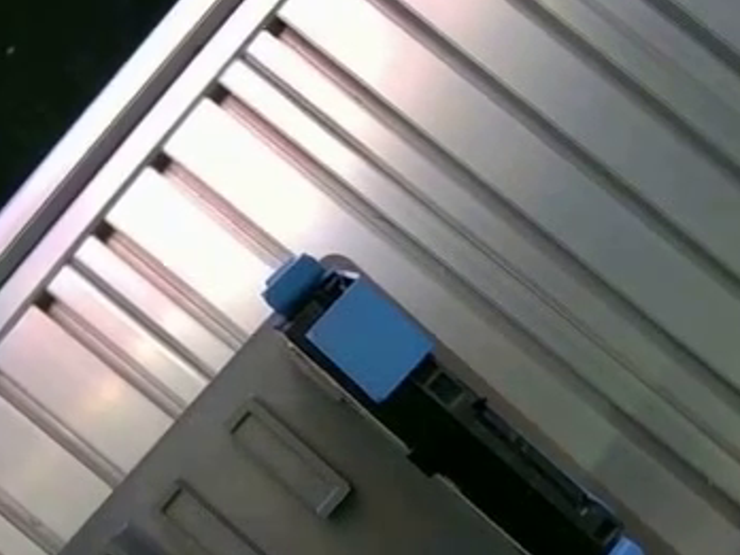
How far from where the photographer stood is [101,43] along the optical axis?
1.231 metres

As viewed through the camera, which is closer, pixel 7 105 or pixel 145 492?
pixel 145 492

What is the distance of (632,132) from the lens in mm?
379

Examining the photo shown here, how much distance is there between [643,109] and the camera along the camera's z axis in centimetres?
38.1

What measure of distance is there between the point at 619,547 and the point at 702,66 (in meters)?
0.259

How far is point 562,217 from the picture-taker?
1.230ft

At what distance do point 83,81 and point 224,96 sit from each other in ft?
3.033

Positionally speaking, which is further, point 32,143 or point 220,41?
point 32,143

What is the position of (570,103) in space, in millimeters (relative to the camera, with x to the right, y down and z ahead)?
(90, -78, 381)

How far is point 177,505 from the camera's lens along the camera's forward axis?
34.7 centimetres

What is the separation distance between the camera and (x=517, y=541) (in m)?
0.207

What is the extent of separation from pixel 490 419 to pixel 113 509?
0.209m

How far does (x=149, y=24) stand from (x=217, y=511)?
102.2 centimetres

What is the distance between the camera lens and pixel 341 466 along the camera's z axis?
0.353 metres

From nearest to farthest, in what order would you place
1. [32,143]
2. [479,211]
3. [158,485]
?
[158,485]
[479,211]
[32,143]

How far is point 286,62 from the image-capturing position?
386mm

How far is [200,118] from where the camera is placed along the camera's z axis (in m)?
0.383

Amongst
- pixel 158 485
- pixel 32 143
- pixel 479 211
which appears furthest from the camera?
pixel 32 143

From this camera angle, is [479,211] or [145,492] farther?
[479,211]

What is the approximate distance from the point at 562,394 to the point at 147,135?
21.6cm

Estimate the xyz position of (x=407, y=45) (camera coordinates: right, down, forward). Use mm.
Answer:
(17, -103, 385)

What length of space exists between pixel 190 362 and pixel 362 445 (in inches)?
3.31

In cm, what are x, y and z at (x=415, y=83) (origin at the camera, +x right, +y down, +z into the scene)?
(2.1, -8.6, 38.3)
